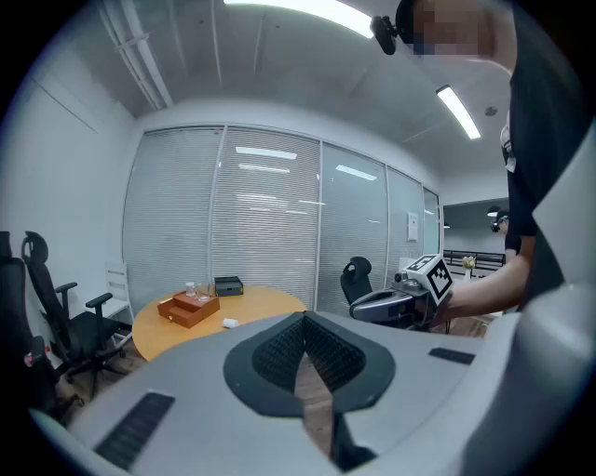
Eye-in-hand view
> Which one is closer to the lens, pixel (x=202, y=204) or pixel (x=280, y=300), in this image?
pixel (x=280, y=300)
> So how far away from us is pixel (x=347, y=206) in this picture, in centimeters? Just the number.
158.7
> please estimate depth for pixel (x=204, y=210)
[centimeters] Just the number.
119.3
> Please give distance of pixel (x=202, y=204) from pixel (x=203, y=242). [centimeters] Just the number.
37.2
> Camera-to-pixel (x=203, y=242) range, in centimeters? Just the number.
119.6
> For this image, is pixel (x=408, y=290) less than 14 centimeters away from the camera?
no
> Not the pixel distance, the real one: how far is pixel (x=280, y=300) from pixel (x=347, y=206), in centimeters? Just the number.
125.6
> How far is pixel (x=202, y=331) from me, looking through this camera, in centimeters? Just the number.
48.8
